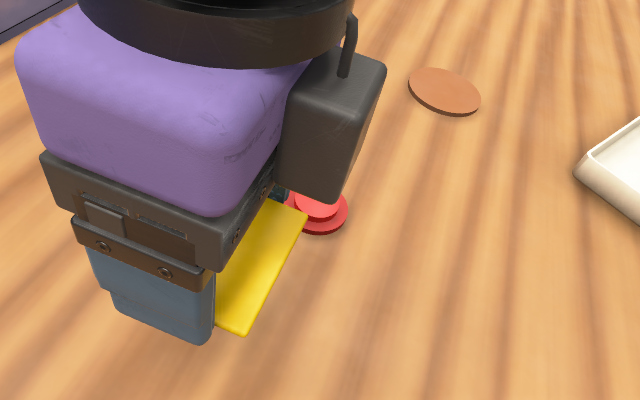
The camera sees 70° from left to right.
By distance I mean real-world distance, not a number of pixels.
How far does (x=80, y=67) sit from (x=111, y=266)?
2.82 inches

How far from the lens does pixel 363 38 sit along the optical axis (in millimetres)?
535

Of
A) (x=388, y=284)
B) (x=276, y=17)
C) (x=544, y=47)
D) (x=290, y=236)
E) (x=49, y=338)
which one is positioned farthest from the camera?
(x=544, y=47)

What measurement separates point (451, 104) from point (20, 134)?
386 millimetres

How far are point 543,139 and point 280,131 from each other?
1.381 ft

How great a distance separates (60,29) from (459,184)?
0.351 metres

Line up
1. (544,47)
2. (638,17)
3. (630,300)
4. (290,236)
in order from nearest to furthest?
(290,236) < (630,300) < (544,47) < (638,17)

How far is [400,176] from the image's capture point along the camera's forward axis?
392mm

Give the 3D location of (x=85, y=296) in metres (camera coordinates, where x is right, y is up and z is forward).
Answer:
(-0.140, -0.058, 0.272)

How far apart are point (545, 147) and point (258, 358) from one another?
357 mm

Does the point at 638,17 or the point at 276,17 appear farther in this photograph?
the point at 638,17

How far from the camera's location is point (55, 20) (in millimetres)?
99

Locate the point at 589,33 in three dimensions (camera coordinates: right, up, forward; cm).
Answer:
(39.5, 24.4, 66.8)

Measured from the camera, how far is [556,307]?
332 millimetres

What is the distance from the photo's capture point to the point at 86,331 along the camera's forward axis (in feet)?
0.849

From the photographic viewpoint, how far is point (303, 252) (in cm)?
32.2

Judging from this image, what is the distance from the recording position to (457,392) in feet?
0.905

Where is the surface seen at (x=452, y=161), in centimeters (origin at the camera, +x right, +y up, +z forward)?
(12.1, 3.5, 41.8)

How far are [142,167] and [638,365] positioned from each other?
35.4 cm

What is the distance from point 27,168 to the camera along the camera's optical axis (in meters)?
0.325

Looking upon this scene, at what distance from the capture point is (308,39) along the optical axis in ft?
0.336

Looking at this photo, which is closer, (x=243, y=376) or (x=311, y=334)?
(x=243, y=376)

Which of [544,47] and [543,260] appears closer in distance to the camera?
[543,260]
